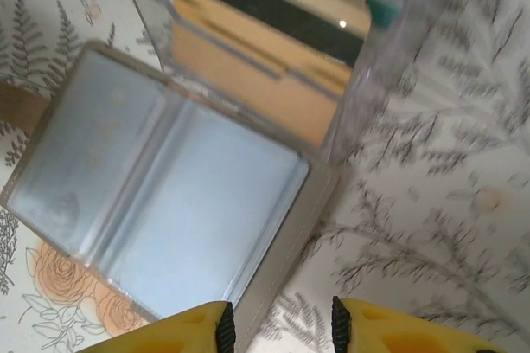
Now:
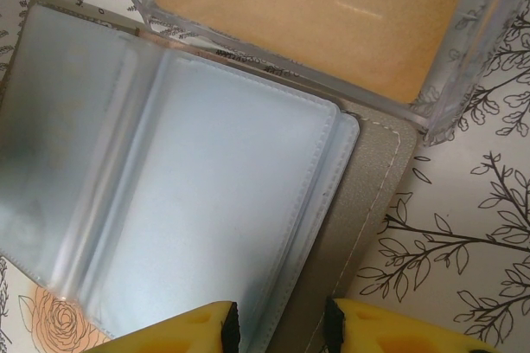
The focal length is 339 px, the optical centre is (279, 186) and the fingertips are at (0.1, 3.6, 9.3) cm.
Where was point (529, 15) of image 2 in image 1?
[389, 104]
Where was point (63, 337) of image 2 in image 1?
[61, 281]
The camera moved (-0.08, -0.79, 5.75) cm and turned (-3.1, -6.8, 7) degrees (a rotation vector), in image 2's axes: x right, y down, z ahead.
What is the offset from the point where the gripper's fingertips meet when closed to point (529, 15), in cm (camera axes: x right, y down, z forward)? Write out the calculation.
Same point in image 1: (389, 104)
Lens distortion: small
With the camera's turn undone = (389, 104) rotated by (3.1, 6.8, -7) degrees = (425, 64)
Parallax in x = 425 - 529 = -104 px
Pixels from centre = 425 - 279 = 146 px
Depth = (focal length * move right - pixels from centre * move ahead) / parallax = (339 * (-0.08) - 146 * 5.75) / (-104) = (-27.12 - 839.5) / (-104) = -866.62 / (-104) = 8.3 cm
Right of the camera = (x - centre x) * depth / focal length = (529 - 279) * 8.3 / 339 = 6.1 cm
Down from the camera = (y - centre y) * depth / focal length = (15 - 186) * 8.3 / 339 = -4.2 cm
Offset = (right, down, depth) - fingertips = (6.1, -4.2, 8.3) - (0.1, 3.6, 9.3) = (6.0, -7.8, -1.0) cm
Between the fingers? no
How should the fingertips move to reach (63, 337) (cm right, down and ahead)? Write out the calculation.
Same point in image 1: (61, 281)
Lens distortion: small
With the camera's turn undone = (61, 281) rotated by (3.1, 6.8, -7) degrees = (127, 278)
Parallax in x = 127 - 63 = 64 px
Pixels from centre = 127 - 279 = -152 px
Depth = (focal length * move right - pixels from centre * move ahead) / parallax = (339 * (-0.08) - (-152) * 5.75) / 64 = (-27.12 - (-874)) / 64 = 846.88 / 64 = 13.2 cm
Right of the camera = (x - centre x) * depth / focal length = (63 - 279) * 13.2 / 339 = -8.4 cm
Down from the camera = (y - centre y) * depth / focal length = (337 - 186) * 13.2 / 339 = 5.9 cm
Offset = (right, down, depth) - fingertips = (-8.4, 5.9, 13.2) - (0.1, 3.6, 9.3) = (-8.5, 2.3, 3.9) cm
Between the fingers? no
